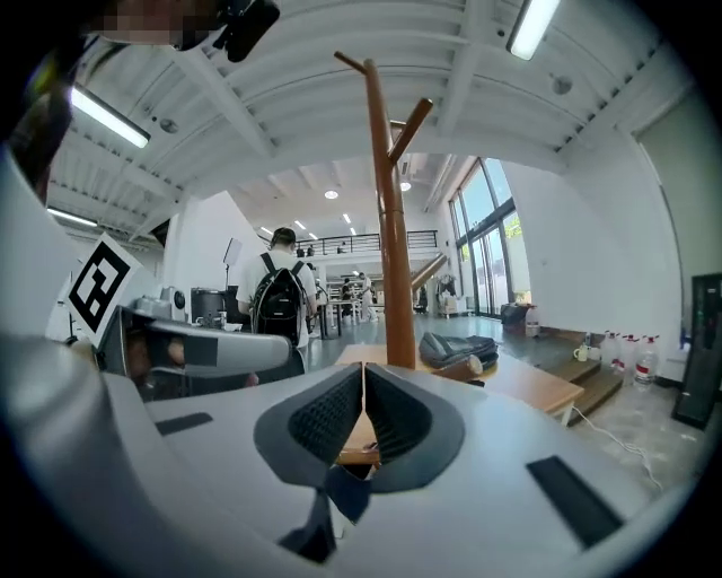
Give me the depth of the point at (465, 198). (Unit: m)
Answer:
4.672 m or so.
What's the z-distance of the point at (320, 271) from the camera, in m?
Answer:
About 6.208 m.
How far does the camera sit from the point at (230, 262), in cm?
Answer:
Looks like 226.1 cm.
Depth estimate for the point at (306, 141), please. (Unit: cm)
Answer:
The depth is 149.1 cm.
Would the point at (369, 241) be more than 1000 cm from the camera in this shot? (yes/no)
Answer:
No.
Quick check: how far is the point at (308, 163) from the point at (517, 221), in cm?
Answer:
approx 402.3 cm
